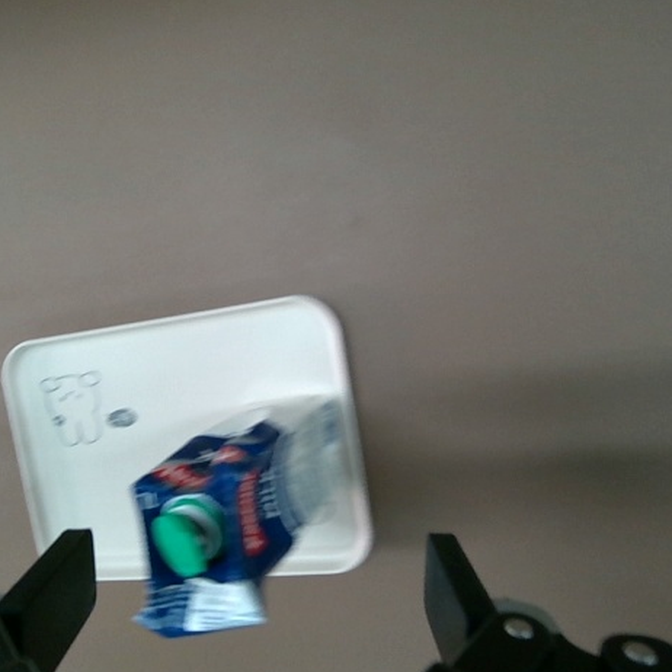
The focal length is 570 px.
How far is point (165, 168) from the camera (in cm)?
44.9
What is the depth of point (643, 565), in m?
0.391
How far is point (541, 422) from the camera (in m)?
0.398
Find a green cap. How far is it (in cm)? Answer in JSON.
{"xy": [188, 528], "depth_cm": 25.9}
